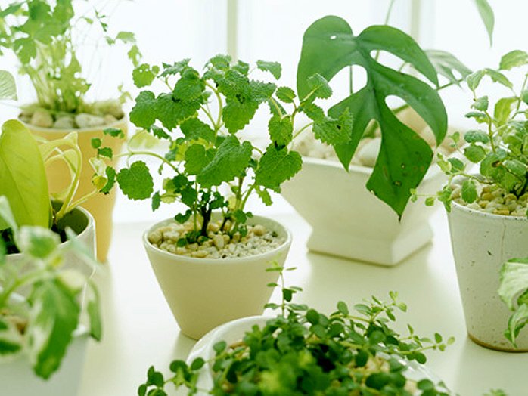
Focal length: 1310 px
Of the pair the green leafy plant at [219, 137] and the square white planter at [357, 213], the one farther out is the square white planter.
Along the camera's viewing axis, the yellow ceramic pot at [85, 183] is 1.29m out.
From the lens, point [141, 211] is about 1.54m away.
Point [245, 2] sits 1.71m from the camera.
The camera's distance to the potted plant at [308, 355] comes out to 0.84m.
